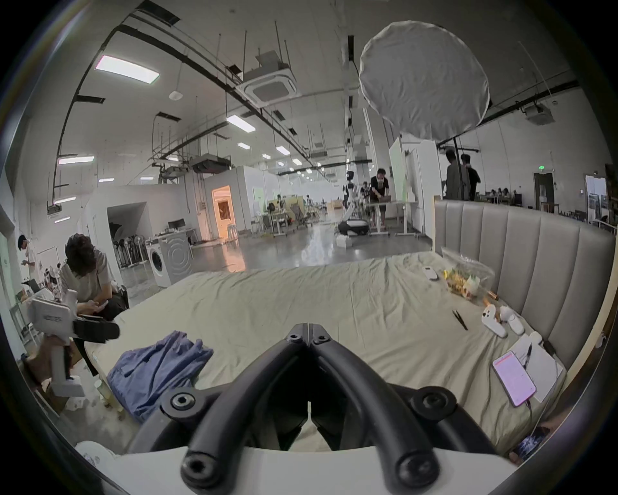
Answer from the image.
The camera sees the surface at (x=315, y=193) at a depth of 739.3 cm.
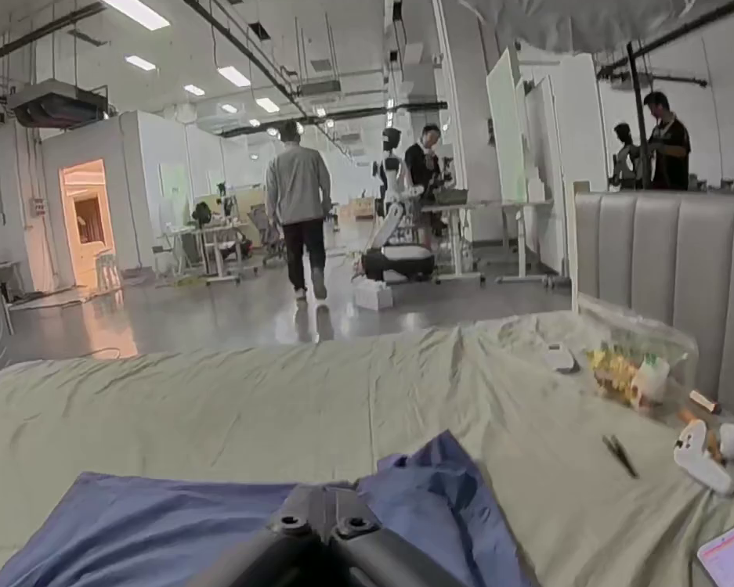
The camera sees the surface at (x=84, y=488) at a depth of 55.7 cm.
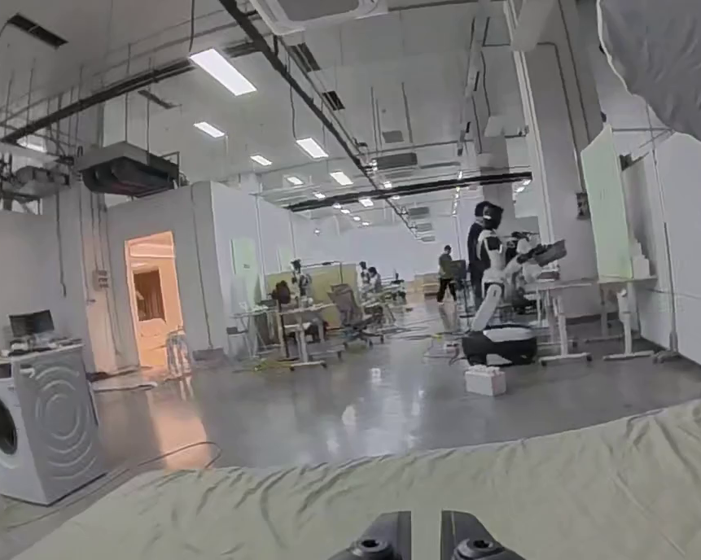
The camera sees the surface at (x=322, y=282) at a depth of 743.1 cm.
